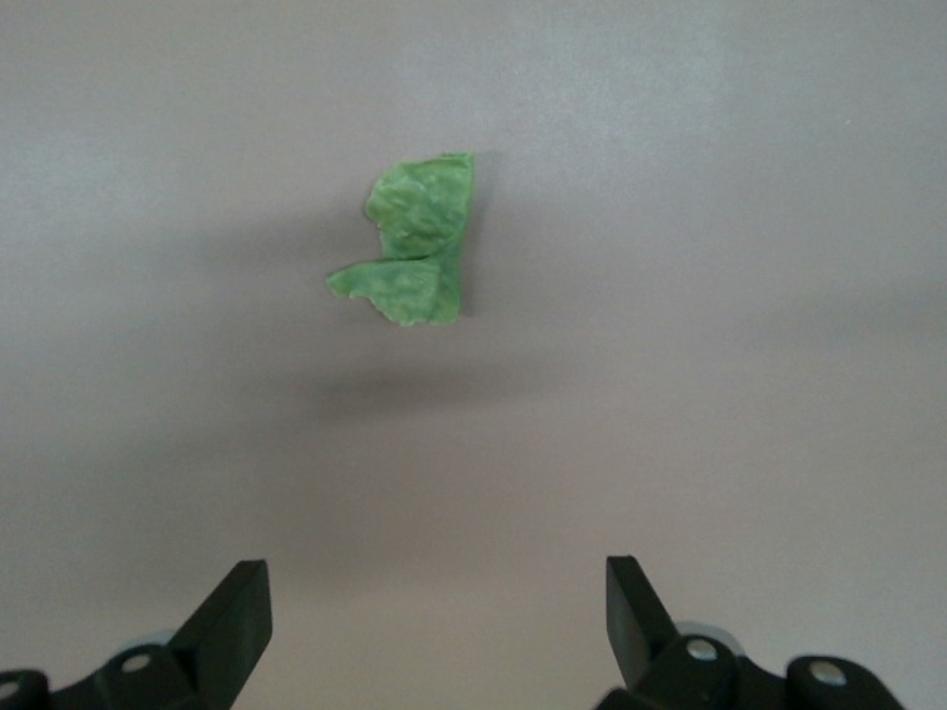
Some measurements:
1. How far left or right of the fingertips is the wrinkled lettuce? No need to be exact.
0.02 m left
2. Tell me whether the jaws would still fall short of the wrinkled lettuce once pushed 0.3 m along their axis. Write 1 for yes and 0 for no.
0
